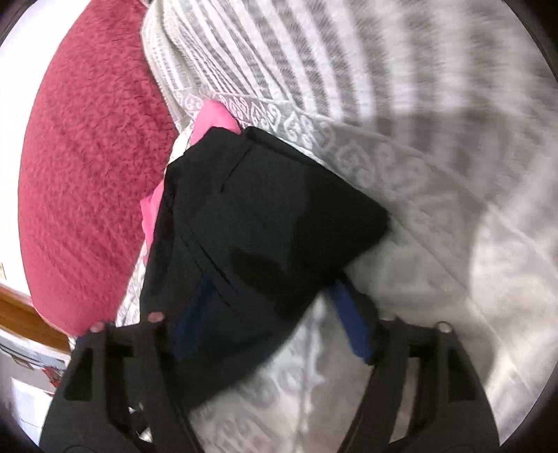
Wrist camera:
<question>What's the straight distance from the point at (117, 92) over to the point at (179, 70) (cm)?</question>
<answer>16.3</answer>
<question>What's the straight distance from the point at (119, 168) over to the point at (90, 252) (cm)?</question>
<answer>27.8</answer>
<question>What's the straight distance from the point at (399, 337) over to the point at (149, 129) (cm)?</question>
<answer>46.7</answer>
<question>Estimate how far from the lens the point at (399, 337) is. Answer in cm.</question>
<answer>6.4</answer>
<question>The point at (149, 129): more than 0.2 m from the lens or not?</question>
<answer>yes</answer>
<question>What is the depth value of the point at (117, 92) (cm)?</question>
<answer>27.2</answer>
